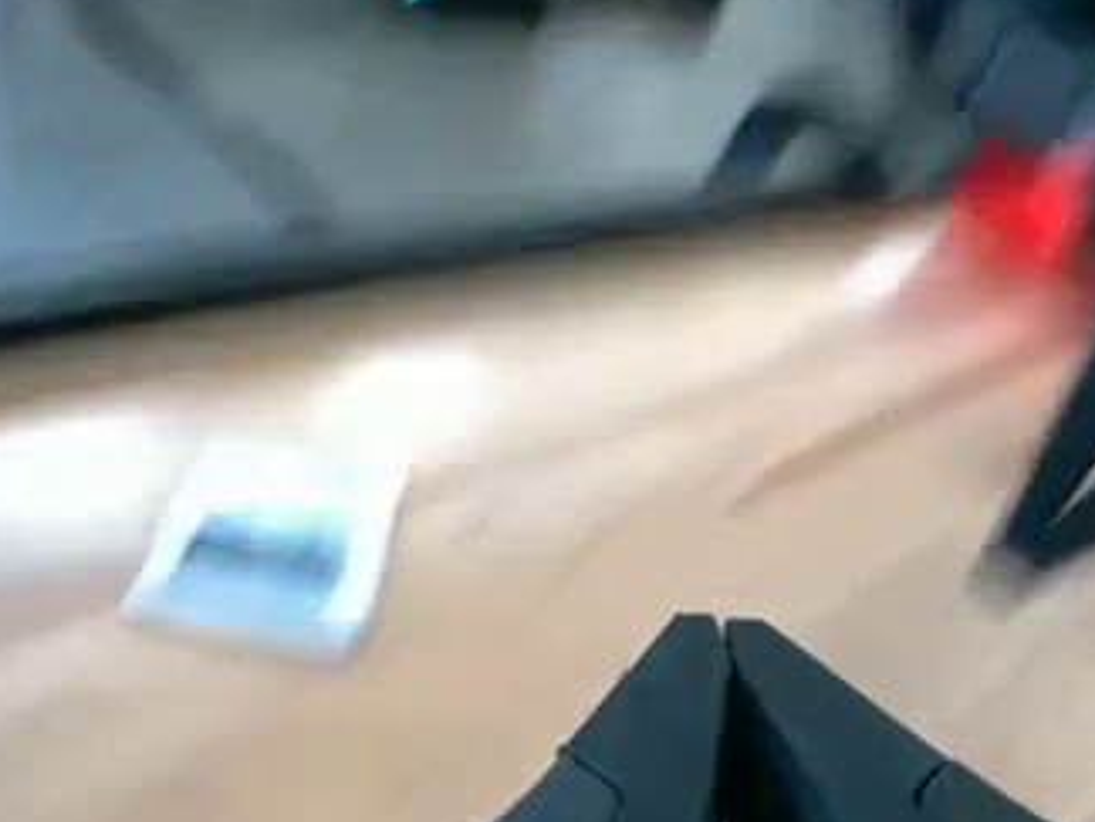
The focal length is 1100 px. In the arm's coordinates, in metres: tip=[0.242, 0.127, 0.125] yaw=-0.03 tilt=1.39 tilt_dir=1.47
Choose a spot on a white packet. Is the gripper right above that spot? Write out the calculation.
White packet: pixel (265, 566)
Where the gripper would land: below the picture
Gap right in the picture ≈ -0.068 m
Gap up in the picture ≈ 0.140 m
Picture right, in the arm's axes = (cos(yaw), sin(yaw)) = (cos(-0.03), sin(-0.03)) = (1.000, -0.030)
Picture up, in the arm's axes = (-sin(yaw), cos(yaw)) = (0.030, 1.000)
Move = gap right × picture right + gap up × picture up = -0.068 × (1.000, -0.030) + 0.140 × (0.030, 1.000) = (-0.064, 0.142) m
Goal = tip + move = (0.242, 0.127) + (-0.064, 0.142) = (0.178, 0.269) m
Length of the move = √((-0.064)² + 0.142²) = 0.156 m
Lined up (within 0.02 m)? 0.156 ≥ 0.02, so no
